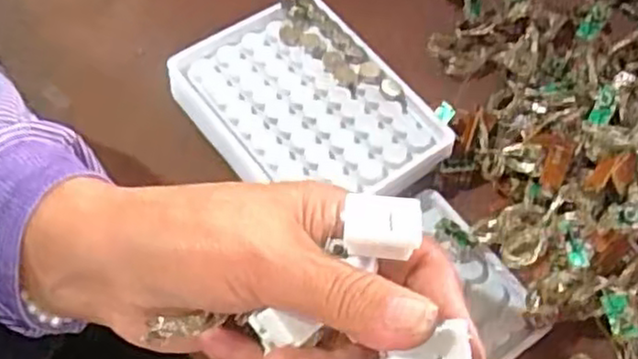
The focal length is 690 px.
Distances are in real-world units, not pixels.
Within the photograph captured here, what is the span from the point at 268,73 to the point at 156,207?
0.511ft

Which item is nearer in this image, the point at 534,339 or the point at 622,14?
the point at 534,339

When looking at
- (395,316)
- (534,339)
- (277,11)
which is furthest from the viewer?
(277,11)

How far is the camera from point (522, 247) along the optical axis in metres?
0.310

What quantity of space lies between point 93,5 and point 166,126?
0.098 meters

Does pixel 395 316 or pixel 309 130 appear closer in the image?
pixel 395 316

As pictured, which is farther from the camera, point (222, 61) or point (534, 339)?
point (222, 61)

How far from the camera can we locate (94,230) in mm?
250

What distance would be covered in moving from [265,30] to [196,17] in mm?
57

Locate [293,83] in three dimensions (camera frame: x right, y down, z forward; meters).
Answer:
(-0.013, -0.051, 0.380)

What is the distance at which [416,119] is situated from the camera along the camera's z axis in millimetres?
362

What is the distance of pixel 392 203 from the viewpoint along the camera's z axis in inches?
9.61

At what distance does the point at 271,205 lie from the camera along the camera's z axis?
9.71 inches

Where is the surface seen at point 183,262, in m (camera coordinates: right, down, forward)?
(-0.045, 0.028, 0.238)

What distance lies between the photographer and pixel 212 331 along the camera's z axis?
250 millimetres

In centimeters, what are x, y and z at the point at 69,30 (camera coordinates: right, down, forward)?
(-14.8, -8.8, 43.9)

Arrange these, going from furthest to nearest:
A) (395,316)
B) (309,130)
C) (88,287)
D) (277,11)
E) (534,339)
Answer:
(277,11) > (309,130) > (534,339) > (88,287) > (395,316)

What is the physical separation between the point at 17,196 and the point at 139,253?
5.7 cm

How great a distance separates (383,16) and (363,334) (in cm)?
27.3

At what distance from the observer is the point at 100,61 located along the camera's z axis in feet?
1.397

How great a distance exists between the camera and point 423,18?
1.427 feet

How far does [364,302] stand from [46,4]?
1.075 ft

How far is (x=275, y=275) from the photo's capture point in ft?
0.750
